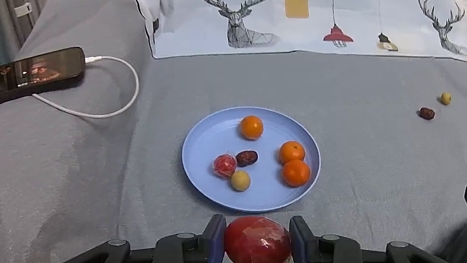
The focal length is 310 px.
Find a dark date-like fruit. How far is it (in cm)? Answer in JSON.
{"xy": [248, 157], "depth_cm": 45.1}
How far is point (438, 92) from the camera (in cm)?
64.2
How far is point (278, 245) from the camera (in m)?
0.128
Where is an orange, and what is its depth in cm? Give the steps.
Location: (295, 172)
Edge pixels: (282, 173), (310, 173)
Apparent size = 310 - 282 = 28 px
True size ≈ 3.9 cm
Distance from the camera = focal length · true size / apparent size = 310 · 3.9 / 28 = 43.2 cm
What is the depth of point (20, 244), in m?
0.204
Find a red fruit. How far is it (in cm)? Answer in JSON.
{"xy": [258, 245], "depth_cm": 12.7}
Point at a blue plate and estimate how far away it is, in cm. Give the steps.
Location: (216, 136)
Edge pixels: (182, 159), (319, 159)
Apparent size = 319 - 182 = 137 px
True size ≈ 20.0 cm
Distance from the camera = focal length · true size / apparent size = 310 · 20.0 / 137 = 45.3 cm
